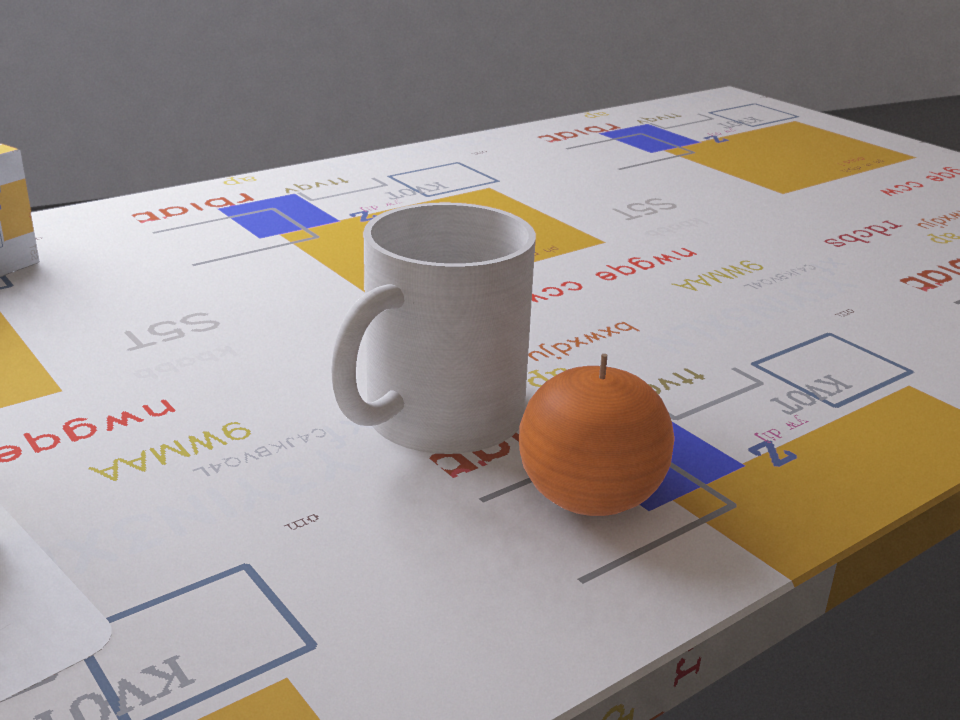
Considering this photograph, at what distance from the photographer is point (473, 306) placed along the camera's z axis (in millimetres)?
438

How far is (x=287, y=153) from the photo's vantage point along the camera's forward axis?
3.172m

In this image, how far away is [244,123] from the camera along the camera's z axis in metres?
3.073

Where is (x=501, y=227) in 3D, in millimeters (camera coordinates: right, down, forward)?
(10, -60, 486)

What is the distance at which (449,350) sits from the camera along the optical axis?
1.462ft

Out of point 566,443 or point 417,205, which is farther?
point 417,205

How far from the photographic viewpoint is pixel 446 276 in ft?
1.410

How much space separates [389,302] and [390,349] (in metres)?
0.030

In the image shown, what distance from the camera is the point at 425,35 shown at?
10.519 ft

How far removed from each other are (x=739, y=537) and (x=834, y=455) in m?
0.084

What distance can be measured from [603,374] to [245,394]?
18.6cm

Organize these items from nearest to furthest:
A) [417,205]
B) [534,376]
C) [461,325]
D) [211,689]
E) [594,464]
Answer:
1. [211,689]
2. [594,464]
3. [461,325]
4. [417,205]
5. [534,376]

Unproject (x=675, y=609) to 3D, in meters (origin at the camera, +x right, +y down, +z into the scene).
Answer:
(0.071, 0.090, 0.386)

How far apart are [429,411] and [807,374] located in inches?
8.20

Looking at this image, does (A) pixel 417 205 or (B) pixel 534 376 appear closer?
(A) pixel 417 205

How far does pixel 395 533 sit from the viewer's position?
419 mm

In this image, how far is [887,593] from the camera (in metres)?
1.611

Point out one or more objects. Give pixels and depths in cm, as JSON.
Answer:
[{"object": "mug", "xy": [440, 328], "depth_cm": 44.1}]
